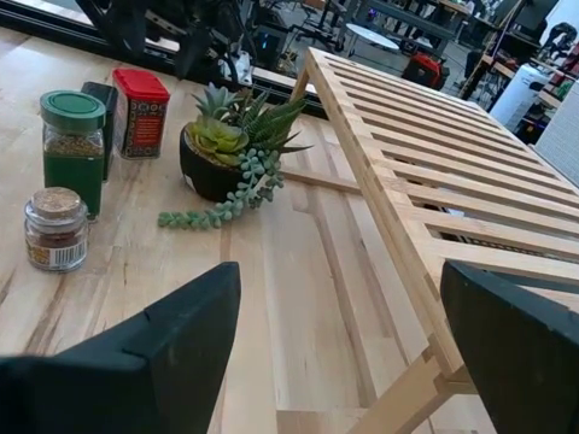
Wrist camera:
[request] Tapping the potted green plant at (237, 138) on its left side as the camera sees it: will that move the potted green plant at (237, 138) away from the jar at (54, 210)?
[reply] yes
[request] Would the jar at (54, 210) get closer to the centre if the camera's view shifted right?
[reply] no
[request] If a horizontal line swept down the image from its top edge, which would it touch first, the potted green plant at (237, 138) or the jar at (54, 210)?
[reply] the potted green plant
[request] If the potted green plant at (237, 138) switched sides relative to the gripper, would it end up on the camera's left?
[reply] no
